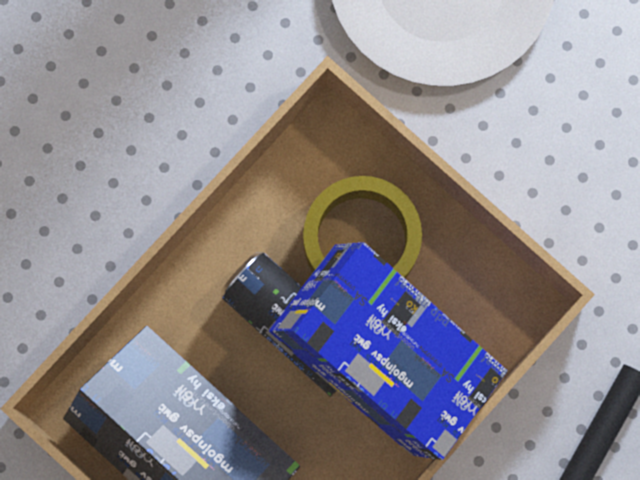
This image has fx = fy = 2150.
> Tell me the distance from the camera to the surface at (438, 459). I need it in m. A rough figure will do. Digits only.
1.8
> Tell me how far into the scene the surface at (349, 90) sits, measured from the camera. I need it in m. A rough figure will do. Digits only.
1.8
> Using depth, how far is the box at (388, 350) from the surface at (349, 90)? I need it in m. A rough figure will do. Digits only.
0.2
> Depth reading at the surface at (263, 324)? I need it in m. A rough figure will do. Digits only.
1.8
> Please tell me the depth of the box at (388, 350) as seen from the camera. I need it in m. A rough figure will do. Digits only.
1.7
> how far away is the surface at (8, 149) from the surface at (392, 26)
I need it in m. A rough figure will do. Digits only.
0.4
